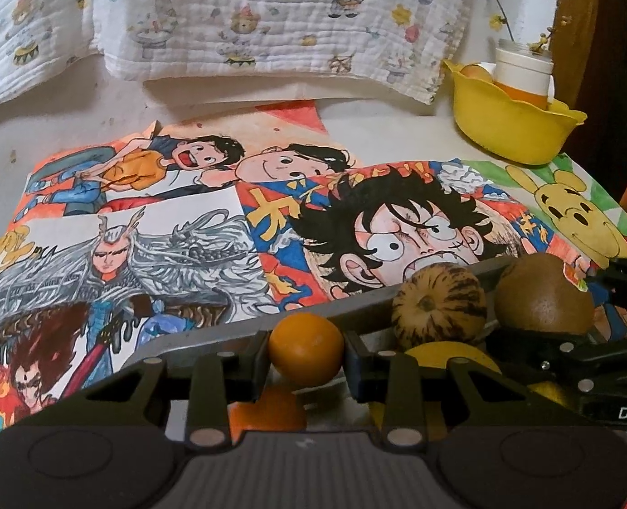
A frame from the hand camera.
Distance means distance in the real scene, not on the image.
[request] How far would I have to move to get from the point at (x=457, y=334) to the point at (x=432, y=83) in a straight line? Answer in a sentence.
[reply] The distance from the point at (x=457, y=334) to the point at (x=432, y=83) is 40.6 cm.
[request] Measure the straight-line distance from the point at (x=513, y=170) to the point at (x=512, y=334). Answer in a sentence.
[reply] From the point at (x=513, y=170) to the point at (x=512, y=334) it is 32.7 cm.
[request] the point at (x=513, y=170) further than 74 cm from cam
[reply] no
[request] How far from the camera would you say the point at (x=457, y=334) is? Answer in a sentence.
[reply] The distance between the lens and the point at (x=457, y=334) is 14.8 cm.
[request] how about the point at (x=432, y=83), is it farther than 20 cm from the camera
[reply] yes
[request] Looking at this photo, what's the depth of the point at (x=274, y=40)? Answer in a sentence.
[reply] The distance from the camera to the point at (x=274, y=40) is 31.6 cm.
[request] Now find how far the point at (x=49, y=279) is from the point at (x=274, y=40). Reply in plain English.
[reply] Straight-line distance, the point at (x=274, y=40) to the point at (x=49, y=279): 32.1 cm.
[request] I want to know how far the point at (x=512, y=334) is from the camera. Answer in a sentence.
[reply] In this image, the depth of the point at (x=512, y=334) is roughly 14.2 cm.
